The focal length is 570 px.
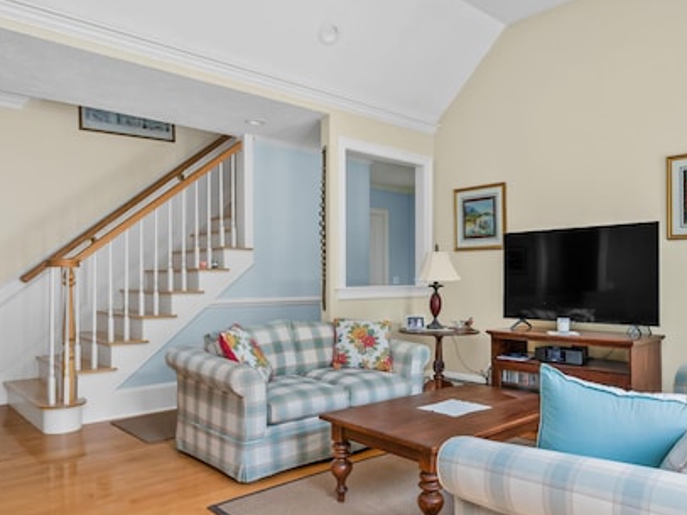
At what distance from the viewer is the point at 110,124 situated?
5.92 metres

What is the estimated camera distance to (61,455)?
3.69 meters

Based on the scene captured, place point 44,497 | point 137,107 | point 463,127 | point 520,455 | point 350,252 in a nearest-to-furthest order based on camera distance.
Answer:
point 520,455
point 44,497
point 137,107
point 463,127
point 350,252

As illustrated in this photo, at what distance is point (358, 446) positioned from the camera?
11.8 ft

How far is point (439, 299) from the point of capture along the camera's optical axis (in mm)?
5106

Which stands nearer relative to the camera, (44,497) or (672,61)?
(44,497)

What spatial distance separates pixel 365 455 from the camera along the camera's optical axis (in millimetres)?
3537

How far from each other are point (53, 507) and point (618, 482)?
2.71m

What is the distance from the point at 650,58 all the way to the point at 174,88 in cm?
352

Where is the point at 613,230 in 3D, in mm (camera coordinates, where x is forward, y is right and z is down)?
(4093, 2015, -202)

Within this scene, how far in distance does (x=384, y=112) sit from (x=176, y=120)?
1810 mm

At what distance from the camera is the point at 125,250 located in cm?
541

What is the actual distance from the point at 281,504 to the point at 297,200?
3.44m

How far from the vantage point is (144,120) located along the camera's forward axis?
609 centimetres

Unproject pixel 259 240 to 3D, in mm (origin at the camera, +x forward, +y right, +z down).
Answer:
(5460, -779, -155)

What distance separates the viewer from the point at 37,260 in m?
5.55

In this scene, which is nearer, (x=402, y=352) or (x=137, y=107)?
(x=402, y=352)

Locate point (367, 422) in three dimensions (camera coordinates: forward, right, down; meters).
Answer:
(2.67, 0.12, 0.78)

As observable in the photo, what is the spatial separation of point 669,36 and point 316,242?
11.6 feet

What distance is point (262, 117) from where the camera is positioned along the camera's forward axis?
4950 mm

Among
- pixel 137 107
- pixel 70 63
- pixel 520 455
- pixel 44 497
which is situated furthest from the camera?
pixel 137 107

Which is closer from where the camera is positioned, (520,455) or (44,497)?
(520,455)

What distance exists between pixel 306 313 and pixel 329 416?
3010mm
